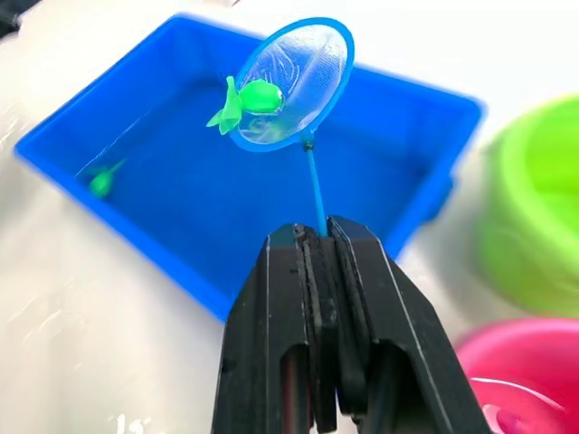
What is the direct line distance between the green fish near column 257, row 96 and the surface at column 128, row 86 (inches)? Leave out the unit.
8.1
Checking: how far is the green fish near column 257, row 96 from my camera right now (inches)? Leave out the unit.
7.7
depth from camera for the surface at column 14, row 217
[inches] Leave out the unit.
13.7
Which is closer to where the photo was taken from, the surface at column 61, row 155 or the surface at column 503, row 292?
surface at column 503, row 292
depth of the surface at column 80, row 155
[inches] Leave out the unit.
12.8
